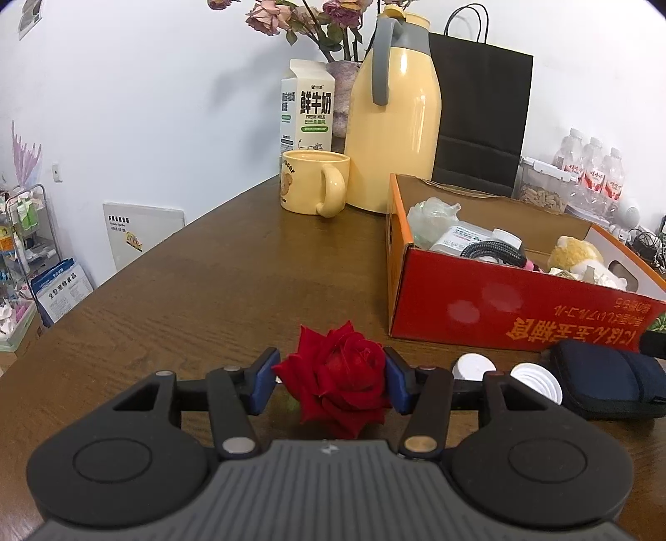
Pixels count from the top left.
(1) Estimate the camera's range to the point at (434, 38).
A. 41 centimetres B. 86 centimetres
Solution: A.
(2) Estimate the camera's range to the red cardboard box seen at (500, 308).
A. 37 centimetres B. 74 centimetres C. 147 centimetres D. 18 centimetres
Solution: D.
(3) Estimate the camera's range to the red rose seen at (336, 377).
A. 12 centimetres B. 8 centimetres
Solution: A.
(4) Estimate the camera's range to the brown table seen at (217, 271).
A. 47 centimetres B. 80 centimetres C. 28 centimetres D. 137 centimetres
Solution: C.
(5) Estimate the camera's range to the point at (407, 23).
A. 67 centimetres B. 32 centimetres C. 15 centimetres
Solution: B.
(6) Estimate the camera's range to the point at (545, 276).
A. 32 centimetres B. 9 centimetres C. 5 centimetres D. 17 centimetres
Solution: D.
